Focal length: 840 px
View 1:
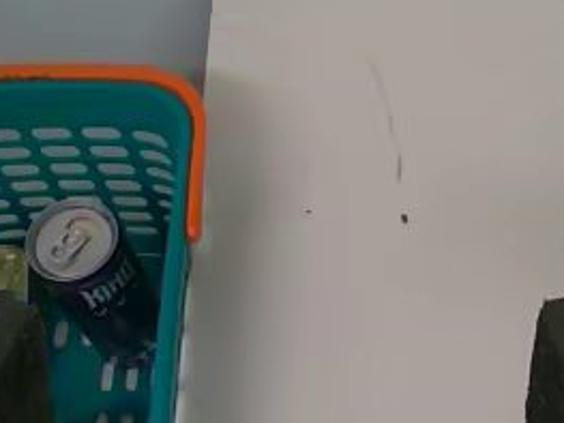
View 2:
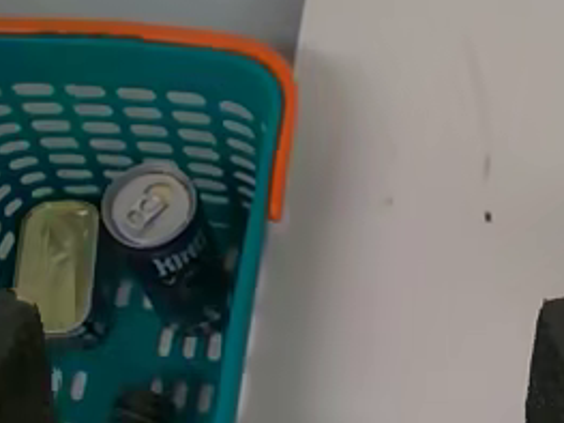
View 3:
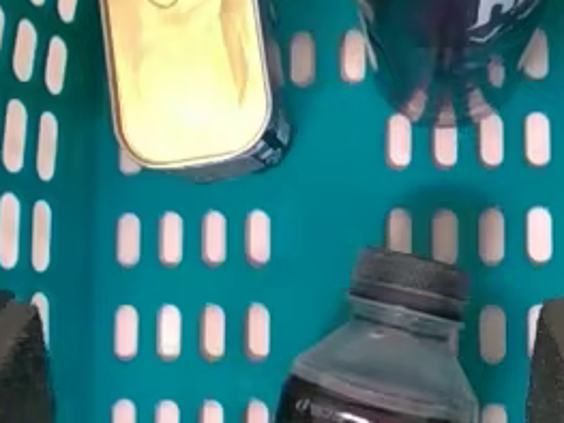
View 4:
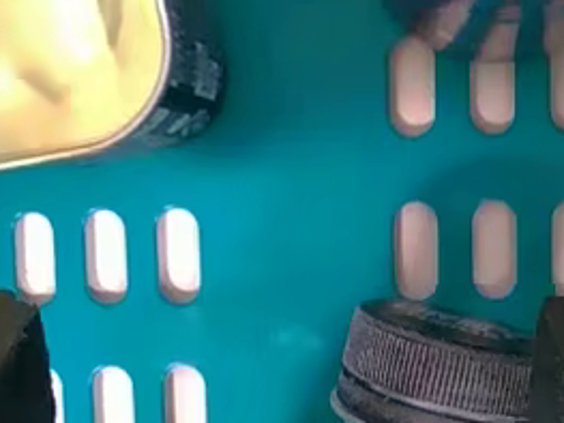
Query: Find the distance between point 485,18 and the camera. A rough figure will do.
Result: roughly 0.14 m
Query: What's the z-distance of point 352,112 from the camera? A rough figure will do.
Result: roughly 0.19 m
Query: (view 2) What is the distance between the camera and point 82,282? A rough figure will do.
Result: roughly 0.59 m
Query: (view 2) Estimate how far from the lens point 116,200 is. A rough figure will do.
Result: roughly 0.50 m
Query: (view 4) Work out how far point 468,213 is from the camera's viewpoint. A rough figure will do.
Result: roughly 0.19 m
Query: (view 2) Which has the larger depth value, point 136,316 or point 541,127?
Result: point 136,316
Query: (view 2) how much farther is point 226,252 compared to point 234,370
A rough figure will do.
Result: roughly 0.23 m
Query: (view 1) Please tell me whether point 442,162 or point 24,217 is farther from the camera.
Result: point 24,217
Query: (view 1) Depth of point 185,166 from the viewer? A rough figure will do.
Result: roughly 0.46 m
